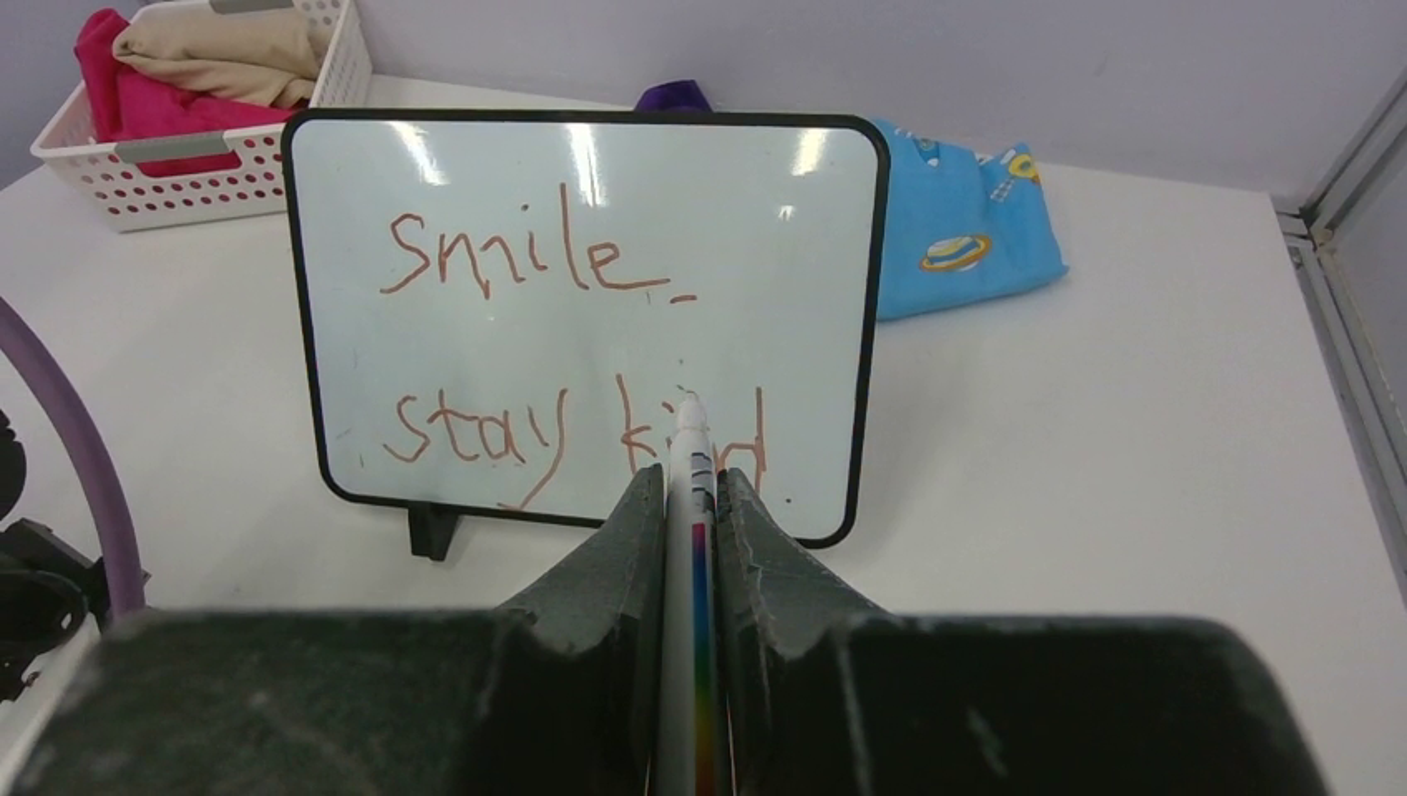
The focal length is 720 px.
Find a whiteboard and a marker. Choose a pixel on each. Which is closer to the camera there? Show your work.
Whiteboard: at (569, 266), depth ≈ 34.8 cm
Marker: at (701, 753), depth ≈ 8.6 cm
Comparison: 8.6 < 34.8
Closer to the camera: marker
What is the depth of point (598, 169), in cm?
33.3
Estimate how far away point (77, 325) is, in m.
0.53
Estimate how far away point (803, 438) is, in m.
0.35
